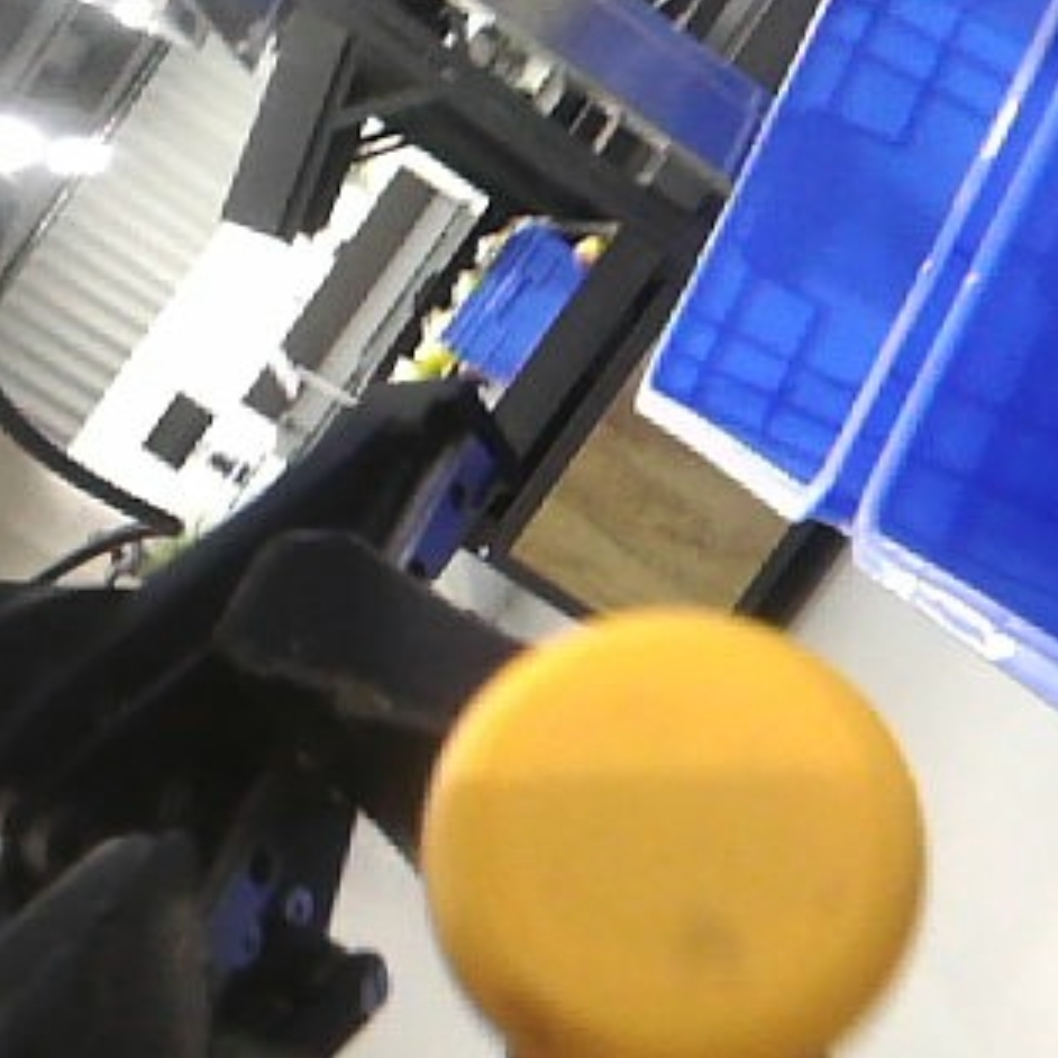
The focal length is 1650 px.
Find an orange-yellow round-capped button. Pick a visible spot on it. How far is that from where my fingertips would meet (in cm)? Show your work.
Where the fingertips would meet: at (676, 939), depth ≈ 11.7 cm
Orange-yellow round-capped button: at (668, 850), depth ≈ 12.1 cm
Ahead = object depth − fingertip depth = 12.1 − 11.7 = 0.4 cm
Right of the fingertips ≈ 0.0 cm
Down from the fingertips ≈ -0.5 cm
Distance = √(ahead² + right² + down²) = √(0.4² + 0.0² + (-0.5)²) = 0.6 cm
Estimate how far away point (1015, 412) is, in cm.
57.9
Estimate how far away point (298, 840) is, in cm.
20.4
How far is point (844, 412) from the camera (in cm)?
104.2
